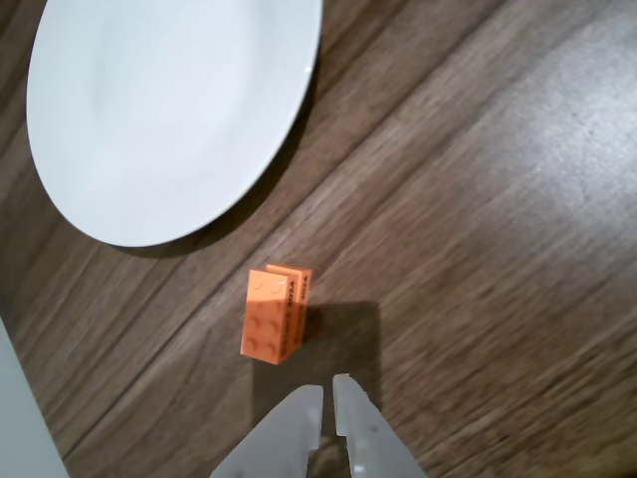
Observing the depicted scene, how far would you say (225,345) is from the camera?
0.574 feet

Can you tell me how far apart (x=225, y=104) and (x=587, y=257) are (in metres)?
0.160

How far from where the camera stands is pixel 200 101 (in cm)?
17.8

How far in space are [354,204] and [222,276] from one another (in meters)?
0.076

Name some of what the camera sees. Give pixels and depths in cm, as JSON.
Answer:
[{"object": "plate", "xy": [168, 110], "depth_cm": 18.8}, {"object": "block", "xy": [273, 315], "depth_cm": 13.5}]

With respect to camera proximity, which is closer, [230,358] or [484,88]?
[484,88]

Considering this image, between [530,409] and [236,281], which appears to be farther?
[236,281]

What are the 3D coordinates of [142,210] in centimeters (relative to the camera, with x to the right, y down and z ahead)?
(-7.5, -2.5, 17.6)

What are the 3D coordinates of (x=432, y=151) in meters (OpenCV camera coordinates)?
(0.055, -0.042, 0.134)

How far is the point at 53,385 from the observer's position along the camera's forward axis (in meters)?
0.239

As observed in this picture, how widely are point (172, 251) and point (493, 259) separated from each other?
6.10 inches

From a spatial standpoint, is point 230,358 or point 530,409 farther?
point 230,358

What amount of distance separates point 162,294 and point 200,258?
34mm

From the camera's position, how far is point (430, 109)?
13.4cm

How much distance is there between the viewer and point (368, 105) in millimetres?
146

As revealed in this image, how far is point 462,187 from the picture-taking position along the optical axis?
0.421ft

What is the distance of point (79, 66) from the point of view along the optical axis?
216mm

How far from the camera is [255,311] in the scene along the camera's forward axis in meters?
0.139
